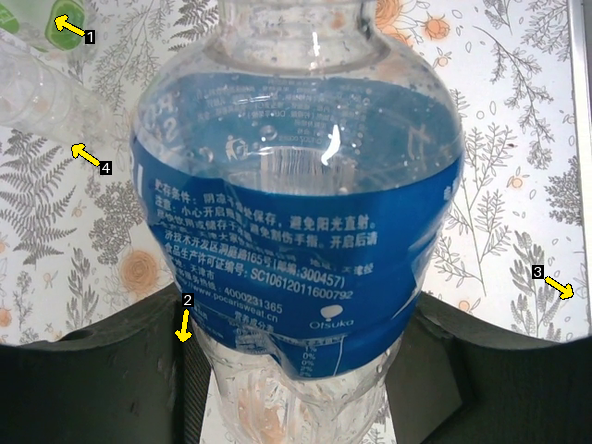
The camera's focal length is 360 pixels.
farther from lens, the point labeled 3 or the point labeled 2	The point labeled 3.
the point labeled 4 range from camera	36.2 cm.
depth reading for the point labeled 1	32.1 cm.
